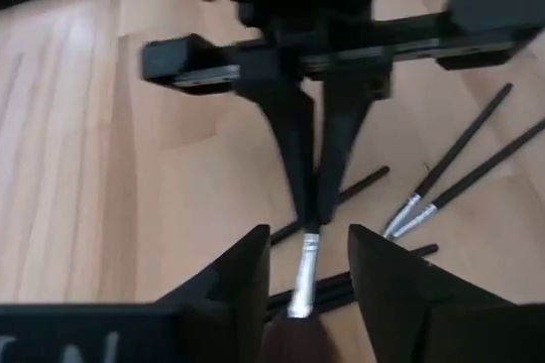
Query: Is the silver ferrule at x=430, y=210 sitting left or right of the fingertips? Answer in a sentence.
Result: The silver ferrule at x=430, y=210 is positioned to the gripper's right.
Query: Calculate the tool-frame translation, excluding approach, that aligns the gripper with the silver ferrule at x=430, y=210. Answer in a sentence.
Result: The in-plane displacement from the gripper axis to the silver ferrule at x=430, y=210 amounts to 78 millimetres right and 25 millimetres down.
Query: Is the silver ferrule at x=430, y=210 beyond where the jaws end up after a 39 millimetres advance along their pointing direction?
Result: Yes.
